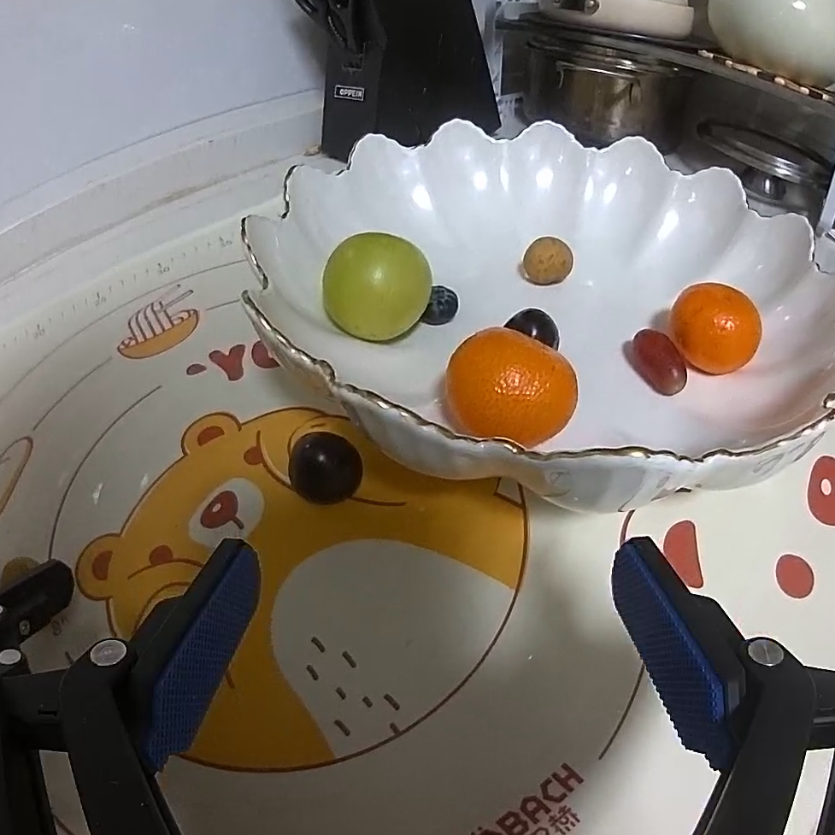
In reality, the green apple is 0.049 meters wide.
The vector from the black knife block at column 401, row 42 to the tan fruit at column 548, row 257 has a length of 0.258 meters.
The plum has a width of 0.027 meters.
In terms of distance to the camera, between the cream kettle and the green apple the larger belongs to the cream kettle.
